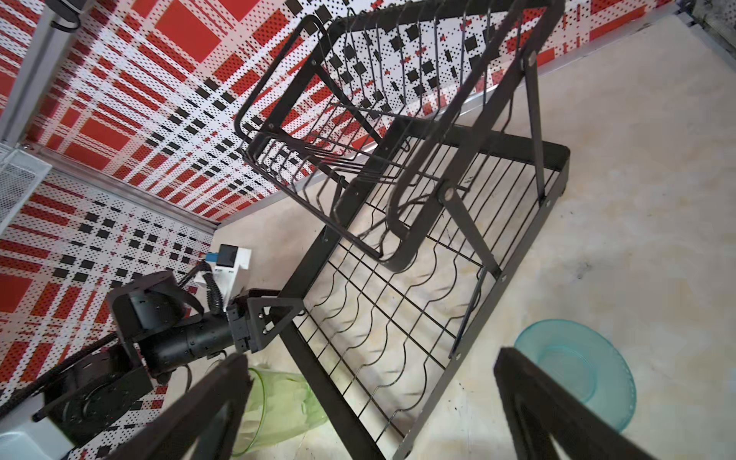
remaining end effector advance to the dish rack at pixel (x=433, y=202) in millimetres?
80 mm
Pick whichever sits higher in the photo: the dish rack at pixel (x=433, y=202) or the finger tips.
the dish rack at pixel (x=433, y=202)
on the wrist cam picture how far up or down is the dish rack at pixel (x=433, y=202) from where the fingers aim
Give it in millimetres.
30 mm up
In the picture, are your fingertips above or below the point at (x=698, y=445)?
above
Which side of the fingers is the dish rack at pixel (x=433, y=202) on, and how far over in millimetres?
38 mm right
